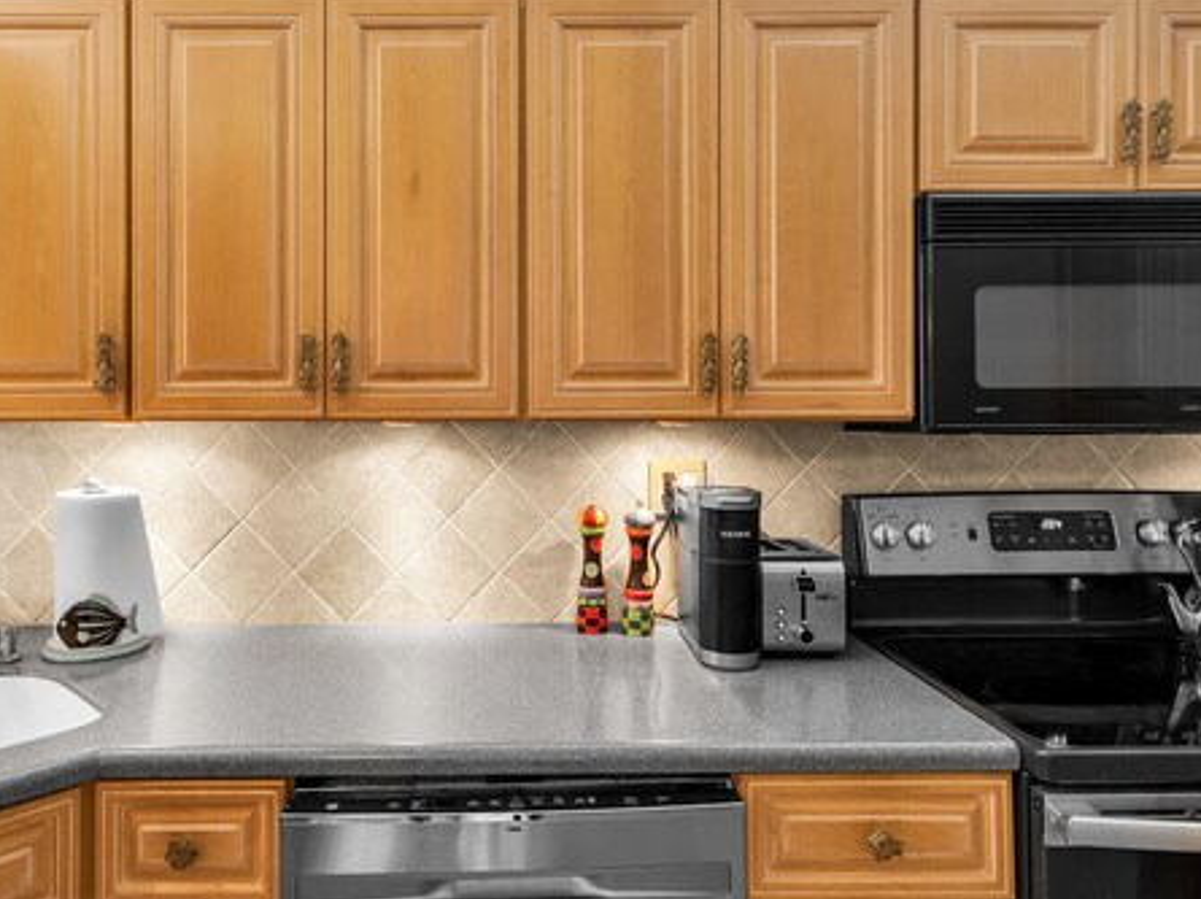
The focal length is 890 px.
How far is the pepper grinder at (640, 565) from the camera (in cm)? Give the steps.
Endpoints: (640, 508), (637, 636)
Real span: about 26.4 cm
Span in the image = sqrt((640 - 637)^2 + (636 - 508)^2) = 128 px
Depth = focal length * real span / span in the image = 890 * 26.4 / 128 = 183.6 cm
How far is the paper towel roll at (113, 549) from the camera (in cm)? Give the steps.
Endpoints: (128, 487), (128, 632)
Real span: about 28.2 cm
Span in the image = 632 - 487 = 145 px
Depth = focal length * real span / span in the image = 890 * 28.2 / 145 = 173.1 cm
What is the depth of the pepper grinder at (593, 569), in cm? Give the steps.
Endpoints: (592, 503), (592, 634)
Real span: about 27.4 cm
Span in the image = 634 - 503 = 131 px
Depth = focal length * real span / span in the image = 890 * 27.4 / 131 = 186.2 cm
